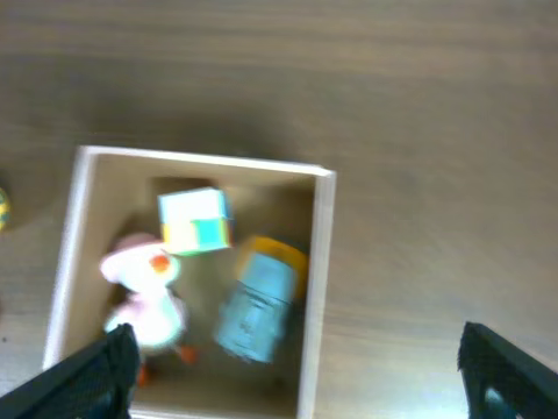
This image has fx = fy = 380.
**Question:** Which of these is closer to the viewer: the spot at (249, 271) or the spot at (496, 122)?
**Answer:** The spot at (249, 271).

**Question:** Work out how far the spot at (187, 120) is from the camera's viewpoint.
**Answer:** 39.8 centimetres.

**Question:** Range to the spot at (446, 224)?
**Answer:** 37.0 centimetres.

